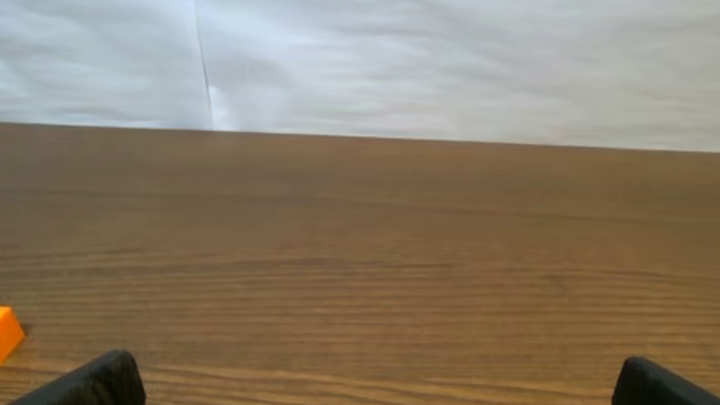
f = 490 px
The surface at 80,291 lies at roughly 375 mm from the camera.
Between the surface at 245,335 and the surface at 80,291, the distance is 141 mm.
By my estimate, the surface at 212,230 is 449 mm from the camera.
The surface at 150,144 appears at a camera distance of 605 mm.
The surface at 513,9 sits 545 mm from the camera.
The surface at 639,404 lies at roughly 86 mm from the camera.
Comparing the surface at 548,236 with the surface at 245,335, the object at greater depth is the surface at 548,236.
